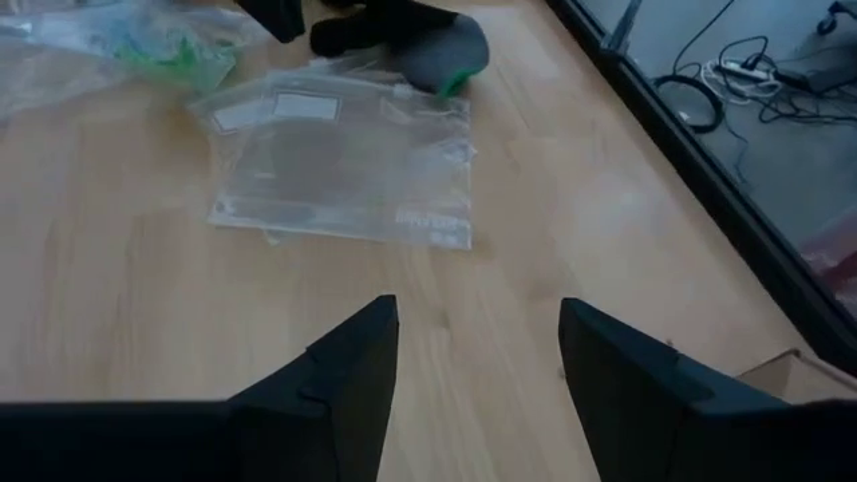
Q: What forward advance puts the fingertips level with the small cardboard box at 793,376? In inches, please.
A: About 2.6 in along the axis.
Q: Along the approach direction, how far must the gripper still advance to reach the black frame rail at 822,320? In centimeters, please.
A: Approximately 13.0 cm.
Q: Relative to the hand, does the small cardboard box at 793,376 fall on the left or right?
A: Right!
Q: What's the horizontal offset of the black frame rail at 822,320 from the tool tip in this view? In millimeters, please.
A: My estimate is 222 mm to the right.
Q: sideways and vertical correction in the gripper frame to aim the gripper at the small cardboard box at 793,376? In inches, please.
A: Go 6.0 in to the right and 2.8 in down.
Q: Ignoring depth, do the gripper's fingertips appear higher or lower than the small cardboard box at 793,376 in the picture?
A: In the picture, the gripper's fingertips appear higher than the small cardboard box at 793,376.
